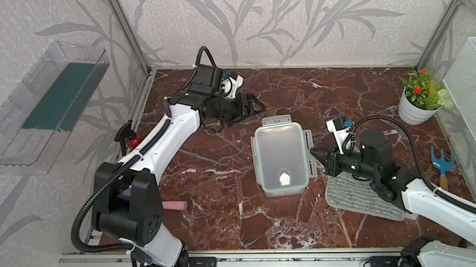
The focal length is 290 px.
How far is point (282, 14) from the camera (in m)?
1.078
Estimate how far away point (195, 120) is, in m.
0.595
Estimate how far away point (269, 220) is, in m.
0.838
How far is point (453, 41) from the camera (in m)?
1.055
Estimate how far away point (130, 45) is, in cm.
112.6
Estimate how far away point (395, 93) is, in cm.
114.6
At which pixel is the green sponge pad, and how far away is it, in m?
(63, 106), 0.638 m
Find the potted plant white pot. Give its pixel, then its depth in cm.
(409, 113), 99.0 cm
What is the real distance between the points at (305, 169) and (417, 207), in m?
0.314
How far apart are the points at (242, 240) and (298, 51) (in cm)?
74.6
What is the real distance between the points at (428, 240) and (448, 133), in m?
0.542
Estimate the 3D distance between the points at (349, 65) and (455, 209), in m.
0.821
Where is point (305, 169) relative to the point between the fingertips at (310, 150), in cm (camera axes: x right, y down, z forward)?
-1.3, 5.6, 0.6
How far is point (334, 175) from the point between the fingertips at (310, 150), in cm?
11.3
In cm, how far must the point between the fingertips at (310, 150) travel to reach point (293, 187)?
11.9
